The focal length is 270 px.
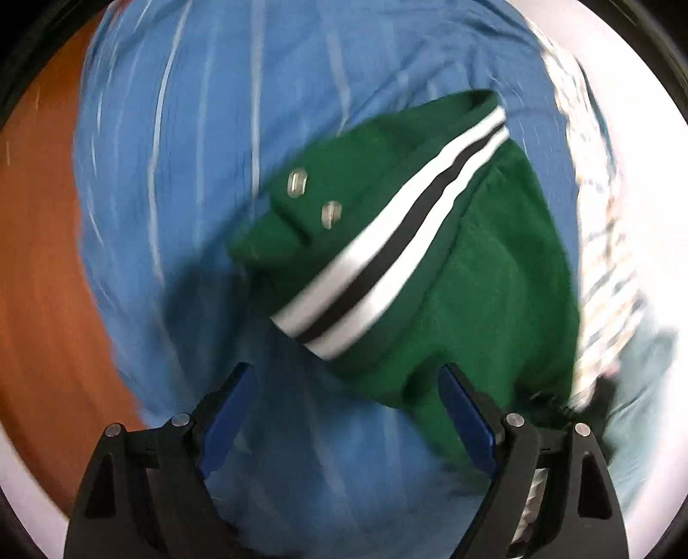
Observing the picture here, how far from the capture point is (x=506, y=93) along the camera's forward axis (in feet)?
0.79

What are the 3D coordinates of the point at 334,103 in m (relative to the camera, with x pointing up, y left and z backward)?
(0.134, 0.008, -0.154)

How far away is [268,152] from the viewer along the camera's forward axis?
0.15 metres

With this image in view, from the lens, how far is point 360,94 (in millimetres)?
160

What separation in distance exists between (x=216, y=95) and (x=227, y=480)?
27.6cm

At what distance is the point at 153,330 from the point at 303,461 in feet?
0.45

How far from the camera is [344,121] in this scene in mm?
159

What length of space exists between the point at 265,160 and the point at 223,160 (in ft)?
0.09

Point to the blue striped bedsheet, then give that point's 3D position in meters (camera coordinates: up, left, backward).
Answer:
(194, 129), at (0.105, 0.098, -0.127)

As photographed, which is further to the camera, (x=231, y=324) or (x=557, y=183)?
(x=557, y=183)

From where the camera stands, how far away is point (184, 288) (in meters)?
0.14

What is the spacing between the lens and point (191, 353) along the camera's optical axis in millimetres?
138

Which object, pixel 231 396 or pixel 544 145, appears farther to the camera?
pixel 544 145

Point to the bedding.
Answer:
(602, 258)

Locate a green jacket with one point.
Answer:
(495, 280)

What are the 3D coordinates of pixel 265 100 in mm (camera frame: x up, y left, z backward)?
(129, 54, -139)

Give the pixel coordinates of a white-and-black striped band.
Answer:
[387,250]

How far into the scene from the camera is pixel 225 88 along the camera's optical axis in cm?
12.8

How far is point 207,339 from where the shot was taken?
0.462ft

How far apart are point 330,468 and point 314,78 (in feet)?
0.96

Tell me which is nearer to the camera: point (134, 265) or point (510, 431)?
point (510, 431)
